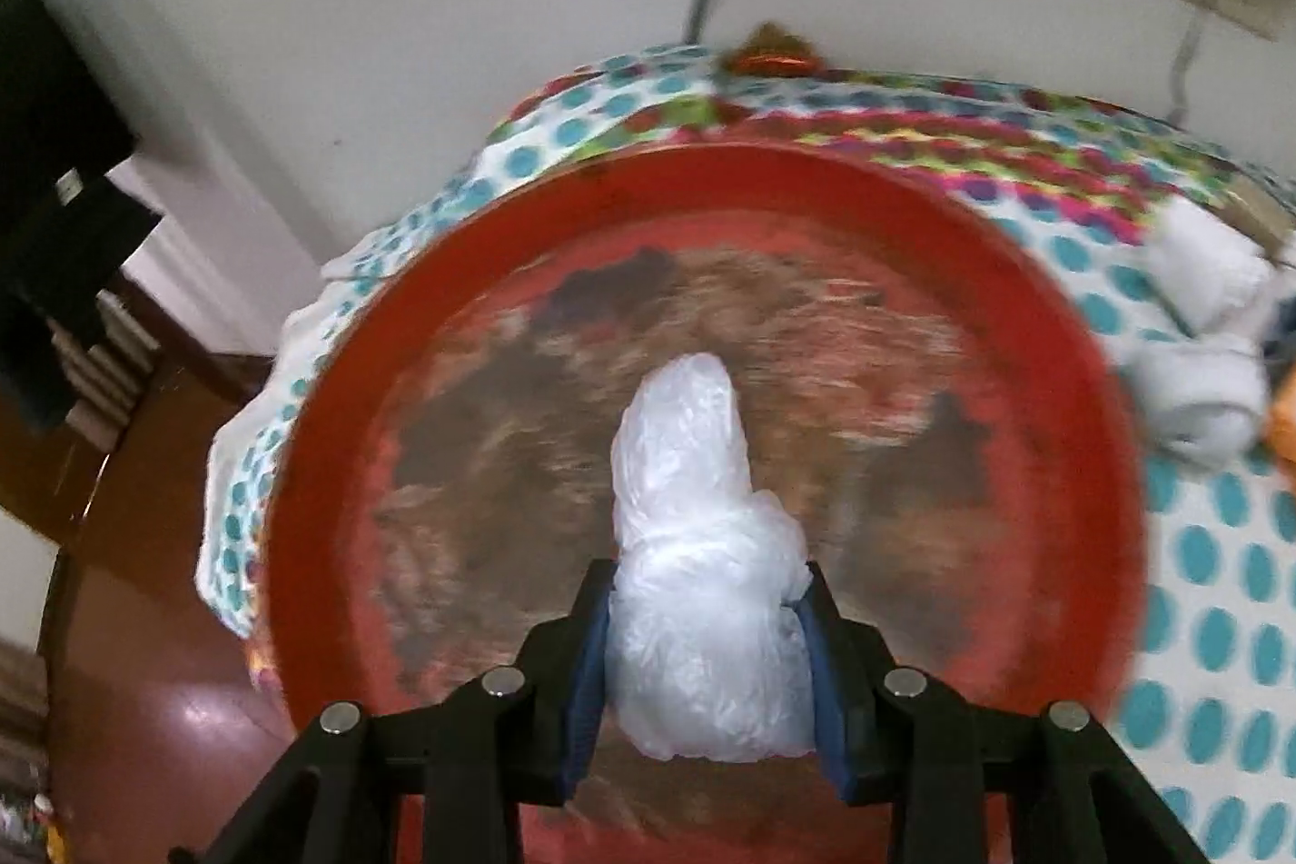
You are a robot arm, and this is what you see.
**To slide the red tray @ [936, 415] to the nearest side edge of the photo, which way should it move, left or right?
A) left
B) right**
B

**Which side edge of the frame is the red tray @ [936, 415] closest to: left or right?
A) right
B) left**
A

